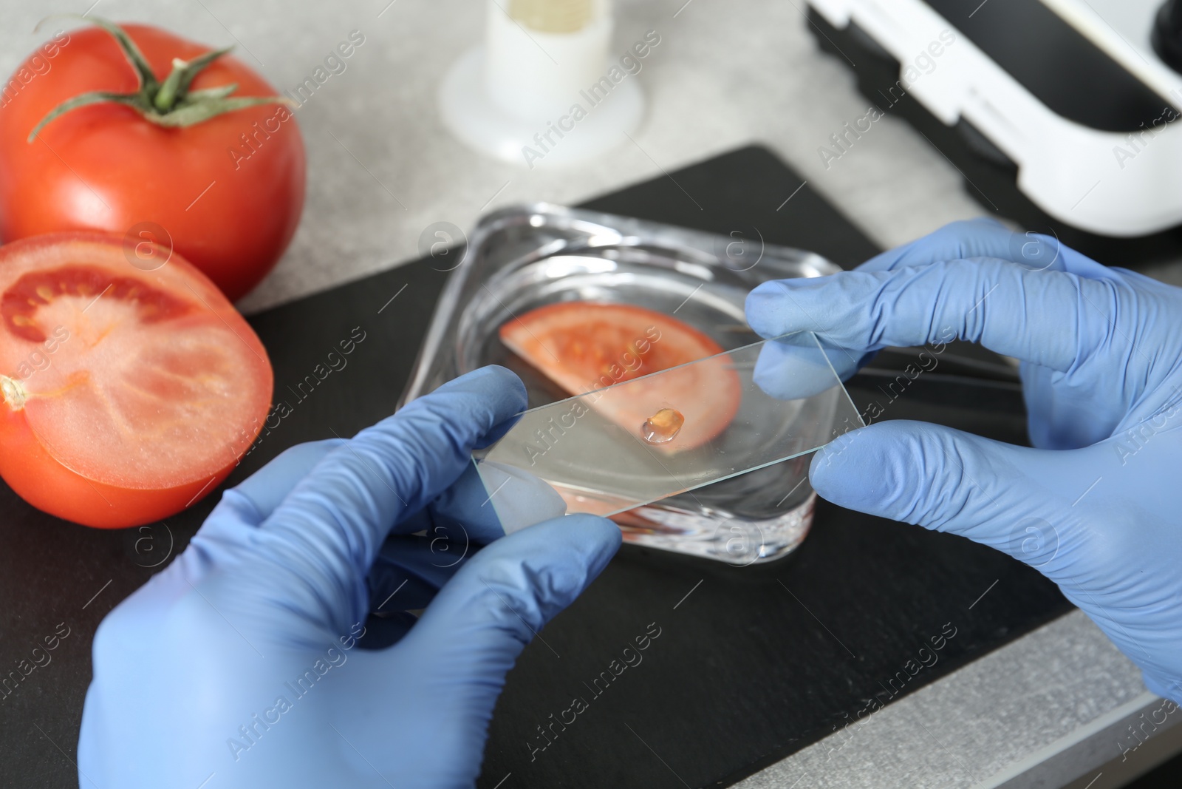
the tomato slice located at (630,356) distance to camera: 319 mm
